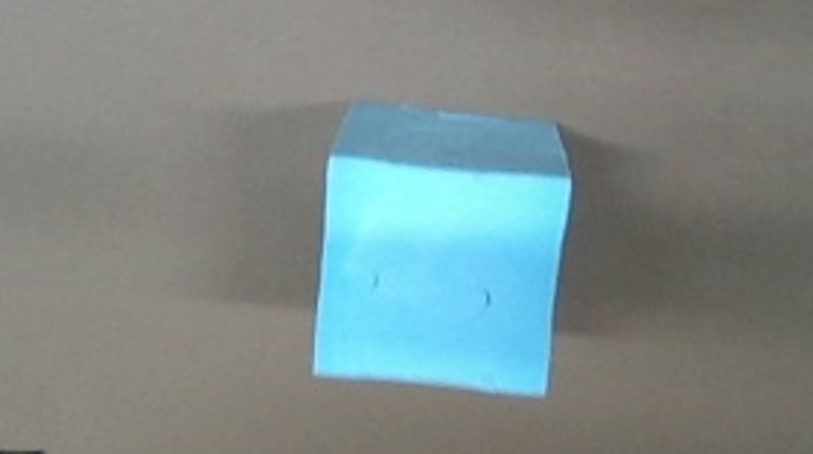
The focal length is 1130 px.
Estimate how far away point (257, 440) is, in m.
0.361
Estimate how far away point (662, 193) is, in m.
0.343
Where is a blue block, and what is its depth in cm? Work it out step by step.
Location: (450, 205)
Opposite edges: (324, 237), (559, 259)
Size in pixels = √((559 − 324)² + (259 − 237)²) = 236 px
Real size ≈ 6.0 cm
Depth = focal length × real size ÷ size in pixels = 1130 × 6.0 ÷ 236 = 28.7 cm
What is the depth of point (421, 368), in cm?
29.5
